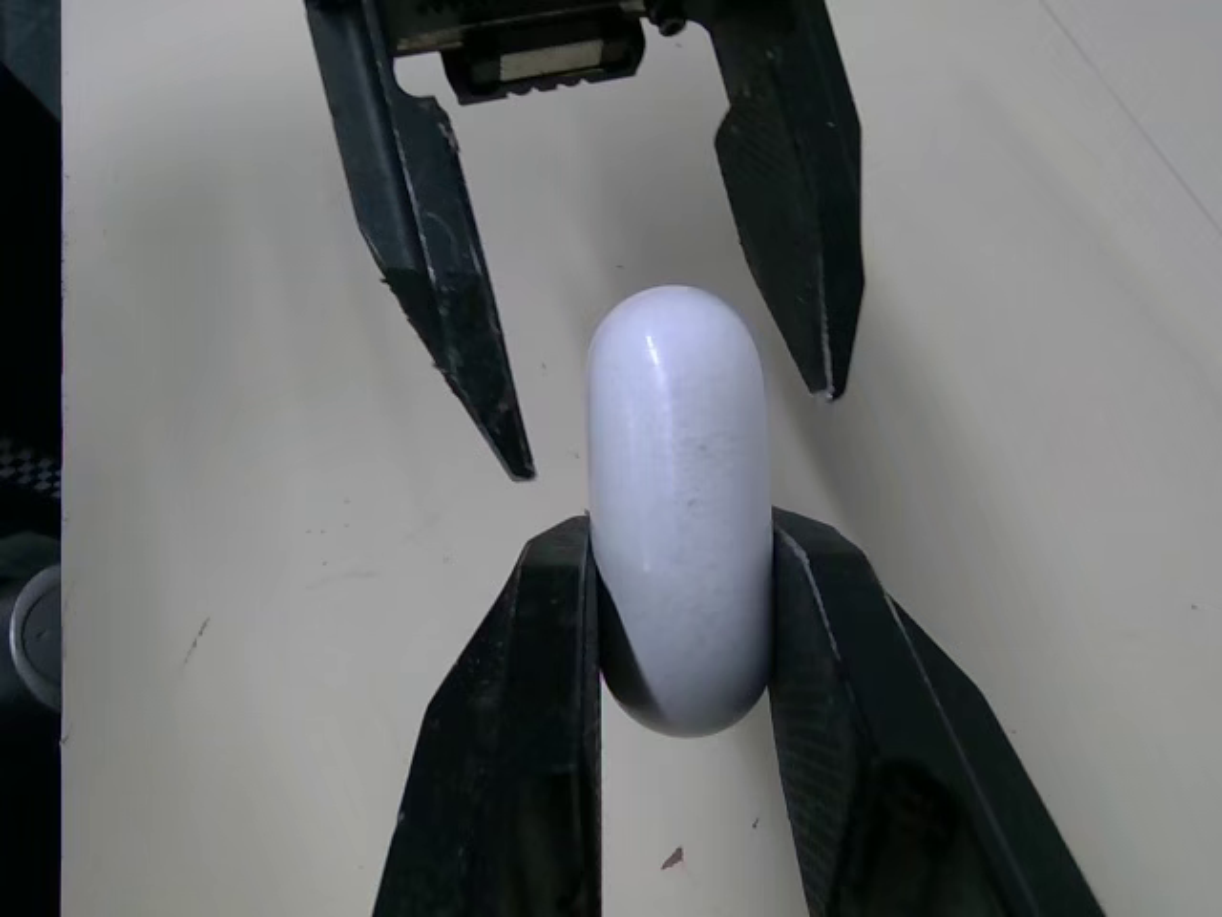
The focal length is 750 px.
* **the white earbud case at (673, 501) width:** 1.9 centimetres.
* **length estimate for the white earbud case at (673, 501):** 4.9 centimetres.
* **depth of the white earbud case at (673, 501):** 7.6 centimetres.
